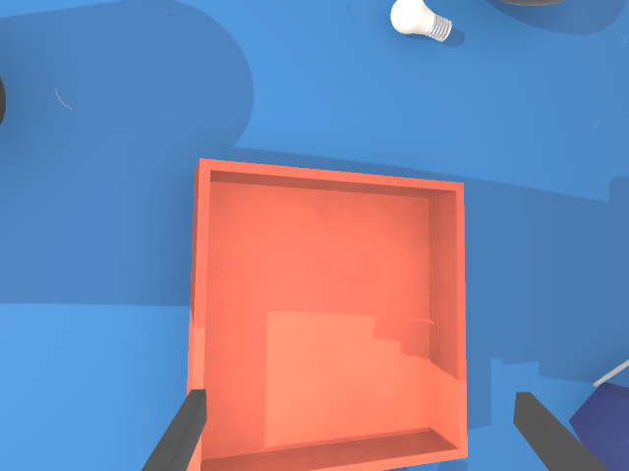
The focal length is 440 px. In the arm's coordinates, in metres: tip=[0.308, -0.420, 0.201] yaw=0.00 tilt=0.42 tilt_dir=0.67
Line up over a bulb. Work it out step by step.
Bulb: pixel (419, 20)
Spot straight below the gripper: (282, 351)
Error right in the picture ≈ 0.082 m
Error up in the picture ≈ 0.203 m
Picture right, in the arm's axes = (cos(yaw), sin(yaw)) = (cos(0.00), sin(0.00)) = (1.000, 0.000)
Picture up, in the arm's axes = (-sin(yaw), cos(yaw)) = (0.000, 1.000)
Move = error right × picture right + error up × picture up = 0.082 × (1.000, 0.000) + 0.203 × (0.000, 1.000) = (0.082, 0.203) m
New position = tip + move = (0.308, -0.420) + (0.082, 0.203) = (0.390, -0.217) m
Length of the move = √(0.082² + 0.203²) = 0.219 m
Lined up before the move (within 0.02 m)? 0.219 ≥ 0.02, so no
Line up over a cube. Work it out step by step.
Cube: pixel (605, 426)
Spot straight below the gripper: (282, 351)
Error right in the picture ≈ 0.220 m
Error up in the picture ≈ -0.058 m
Picture right, in the arm's axes = (cos(yaw), sin(yaw)) = (cos(0.00), sin(0.00)) = (1.000, 0.000)
Picture up, in the arm's axes = (-sin(yaw), cos(yaw)) = (0.000, 1.000)
Move = error right × picture right + error up × picture up = 0.220 × (1.000, 0.000) + (-0.058) × (0.000, 1.000) = (0.220, -0.058) m
New position = tip + move = (0.308, -0.420) + (0.220, -0.058) = (0.528, -0.478) m
Length of the move = √(0.220² + (-0.058)²) = 0.228 m
Lined up before the move (within 0.02 m)? 0.228 ≥ 0.02, so no
